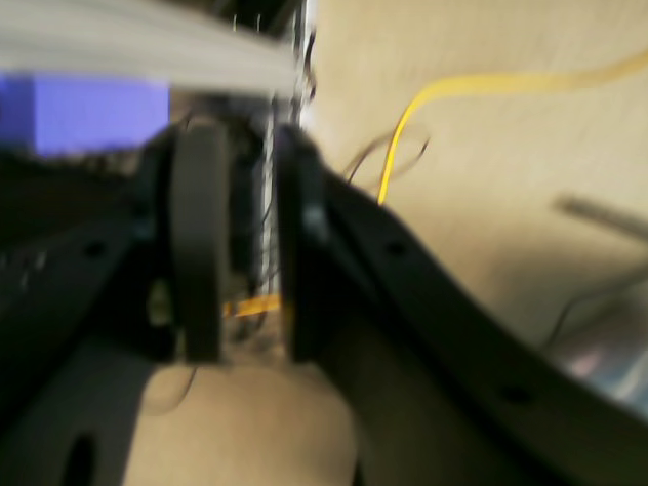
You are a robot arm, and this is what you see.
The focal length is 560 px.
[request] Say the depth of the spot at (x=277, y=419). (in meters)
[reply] 0.985 m from the camera.
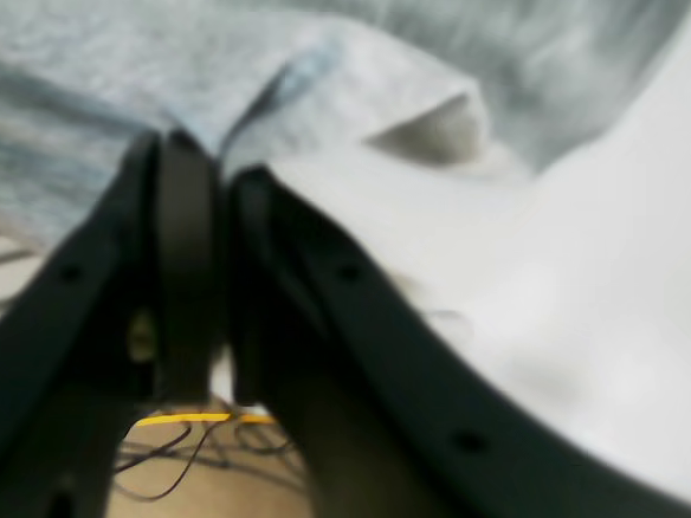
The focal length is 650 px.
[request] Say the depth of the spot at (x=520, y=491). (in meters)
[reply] 0.057 m from the camera.
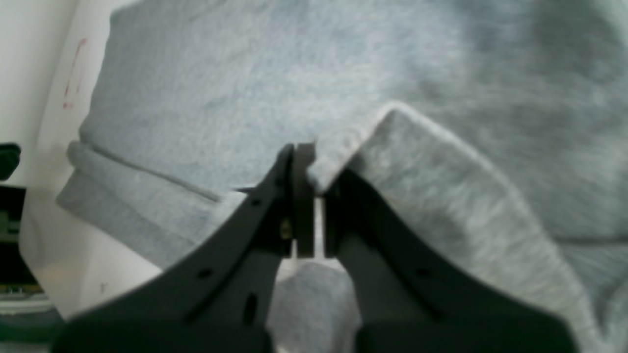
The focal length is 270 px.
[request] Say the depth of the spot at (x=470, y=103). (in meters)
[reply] 0.159 m from the camera.
